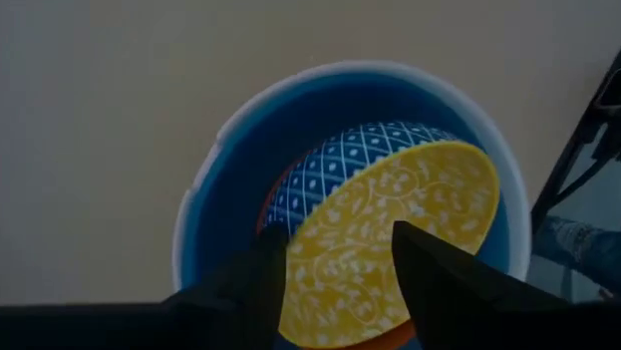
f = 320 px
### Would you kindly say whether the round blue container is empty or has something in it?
It has something in it, including a yellow patterned item.

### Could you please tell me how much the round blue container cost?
Sorry, I can't tell its price.

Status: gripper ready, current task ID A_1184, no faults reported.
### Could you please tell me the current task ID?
The current task ID is A_1184.

### Is the point seen at (194, 195) more than 0.08m from where the picture was taken? Answer yes or no.
Yes

### Tell me the distance from the viewpoint to pixel (243, 155). Measure in metres.
0.156

### Checking: how far is pixel (409, 270) from my camera right now? Measure in metres.
0.090

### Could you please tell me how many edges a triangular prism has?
A triangular prism has nine edges.

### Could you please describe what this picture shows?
A dim view past dark gripper fingers shows a round blue container with a pale rim, holding a yellow patterned item and a blue and white patterned one on a plain, light brownish surface.

